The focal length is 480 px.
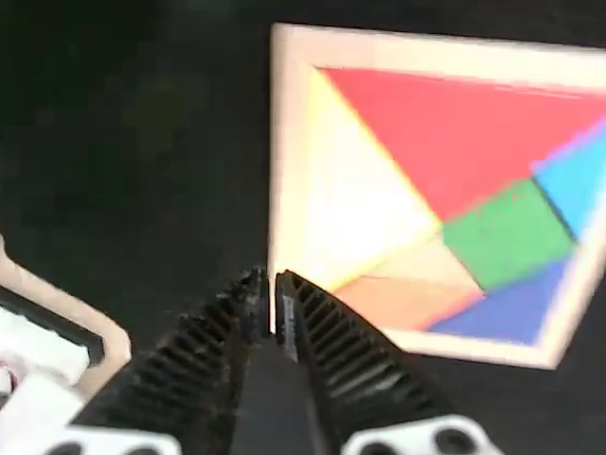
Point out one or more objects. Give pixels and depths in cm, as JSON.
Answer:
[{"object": "square wooden tray", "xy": [288, 132], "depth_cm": 16.7}, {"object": "flat red triangle", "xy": [467, 132], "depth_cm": 16.4}]

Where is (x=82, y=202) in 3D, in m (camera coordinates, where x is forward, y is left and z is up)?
(0.187, 0.085, 0.010)

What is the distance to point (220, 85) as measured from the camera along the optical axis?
160mm

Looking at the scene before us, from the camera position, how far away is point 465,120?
0.16 meters

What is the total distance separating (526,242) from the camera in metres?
0.19

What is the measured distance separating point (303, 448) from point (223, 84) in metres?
0.19

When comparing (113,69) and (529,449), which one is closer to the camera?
(113,69)

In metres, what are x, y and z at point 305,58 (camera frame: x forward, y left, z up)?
(0.152, -0.001, 0.054)

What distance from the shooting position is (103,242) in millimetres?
196

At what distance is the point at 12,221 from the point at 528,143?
19.7 centimetres

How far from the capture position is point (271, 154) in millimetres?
172

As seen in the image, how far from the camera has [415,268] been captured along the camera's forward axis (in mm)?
196

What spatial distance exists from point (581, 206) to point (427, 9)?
0.09m

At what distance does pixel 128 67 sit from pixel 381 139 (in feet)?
0.29

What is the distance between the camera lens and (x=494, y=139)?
0.542 ft

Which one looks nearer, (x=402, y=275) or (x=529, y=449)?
(x=402, y=275)

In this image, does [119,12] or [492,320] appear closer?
[119,12]

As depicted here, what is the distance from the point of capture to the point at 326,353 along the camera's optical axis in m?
0.10
